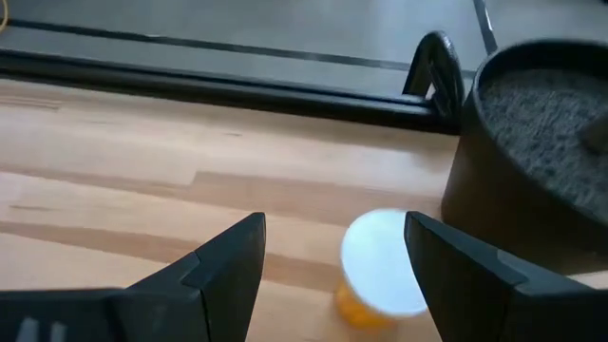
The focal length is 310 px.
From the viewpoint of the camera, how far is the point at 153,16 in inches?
72.17

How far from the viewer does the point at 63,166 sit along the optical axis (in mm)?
237

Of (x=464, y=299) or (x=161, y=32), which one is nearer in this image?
(x=464, y=299)

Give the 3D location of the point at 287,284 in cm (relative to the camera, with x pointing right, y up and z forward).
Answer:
(-1.5, -7.1, 19.0)

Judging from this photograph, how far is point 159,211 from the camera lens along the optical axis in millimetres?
217

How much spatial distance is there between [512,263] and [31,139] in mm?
336

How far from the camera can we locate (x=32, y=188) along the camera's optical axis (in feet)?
0.737

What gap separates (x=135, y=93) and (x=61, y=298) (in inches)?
11.85

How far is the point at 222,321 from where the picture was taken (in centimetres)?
6.8

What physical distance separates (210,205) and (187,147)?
0.061 meters

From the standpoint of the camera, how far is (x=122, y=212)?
21.6 cm

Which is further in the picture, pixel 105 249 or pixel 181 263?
pixel 105 249

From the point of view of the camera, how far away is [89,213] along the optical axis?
215 mm

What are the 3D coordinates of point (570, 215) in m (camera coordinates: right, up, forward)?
(0.097, -0.017, 0.114)

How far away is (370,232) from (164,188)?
16.4cm

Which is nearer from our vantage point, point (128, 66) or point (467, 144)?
point (467, 144)

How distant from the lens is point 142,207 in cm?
21.8
